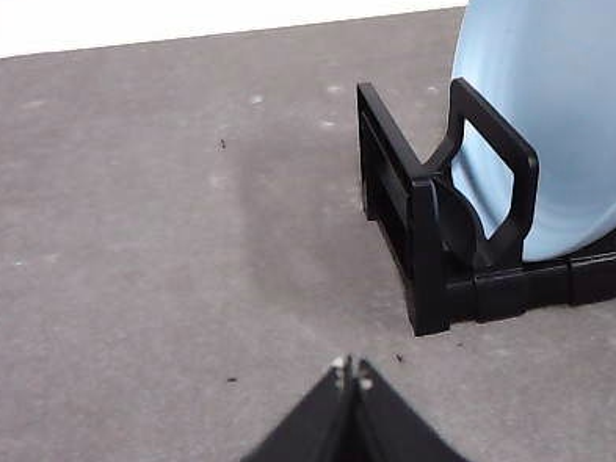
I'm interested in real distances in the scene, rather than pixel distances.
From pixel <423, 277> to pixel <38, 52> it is 22.6in.
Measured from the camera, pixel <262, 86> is 23.8in away.
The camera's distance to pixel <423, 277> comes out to 12.2in.
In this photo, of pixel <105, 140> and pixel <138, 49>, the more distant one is pixel <138, 49>.
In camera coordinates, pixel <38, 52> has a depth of 29.2in.
